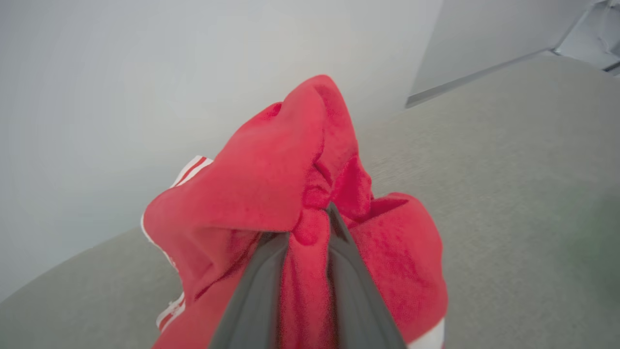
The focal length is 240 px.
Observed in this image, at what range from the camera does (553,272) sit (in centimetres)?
22.9

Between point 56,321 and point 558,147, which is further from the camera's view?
point 558,147

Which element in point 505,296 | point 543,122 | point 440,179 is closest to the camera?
point 505,296

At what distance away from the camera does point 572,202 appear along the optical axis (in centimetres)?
27.6

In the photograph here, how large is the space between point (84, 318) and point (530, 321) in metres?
0.425

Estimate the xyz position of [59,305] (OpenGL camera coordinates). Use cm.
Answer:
(-25.8, -14.4, -23.4)

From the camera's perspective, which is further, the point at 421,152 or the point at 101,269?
the point at 421,152

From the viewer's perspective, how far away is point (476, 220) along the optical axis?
266 mm

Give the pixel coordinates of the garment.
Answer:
(271, 184)

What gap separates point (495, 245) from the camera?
24.8cm

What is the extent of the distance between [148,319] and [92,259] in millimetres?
110

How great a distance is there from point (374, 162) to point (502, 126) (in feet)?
0.749

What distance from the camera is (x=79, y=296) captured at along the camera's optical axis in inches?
9.35

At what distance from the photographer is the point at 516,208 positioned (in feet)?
0.897

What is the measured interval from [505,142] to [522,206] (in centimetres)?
11.4

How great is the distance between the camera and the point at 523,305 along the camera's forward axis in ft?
0.698

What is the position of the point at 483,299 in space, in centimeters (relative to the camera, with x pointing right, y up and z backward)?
(16.5, -12.4, -21.7)

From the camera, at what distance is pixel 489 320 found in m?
0.207
